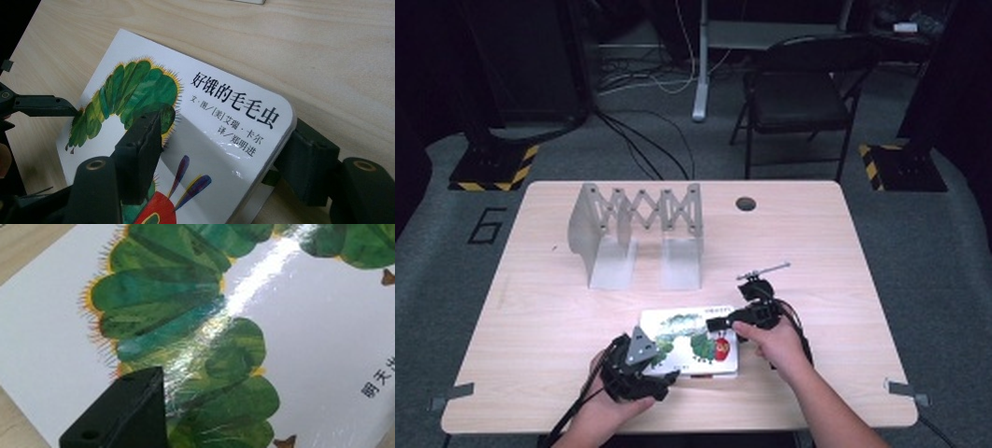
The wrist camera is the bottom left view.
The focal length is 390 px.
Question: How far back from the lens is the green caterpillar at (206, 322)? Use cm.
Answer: around 12 cm

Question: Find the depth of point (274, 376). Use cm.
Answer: around 10 cm

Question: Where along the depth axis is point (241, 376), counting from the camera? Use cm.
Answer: around 10 cm

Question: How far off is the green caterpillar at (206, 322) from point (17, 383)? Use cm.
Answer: around 6 cm

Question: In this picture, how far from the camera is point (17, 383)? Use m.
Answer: around 0.12 m

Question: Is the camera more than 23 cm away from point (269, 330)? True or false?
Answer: false

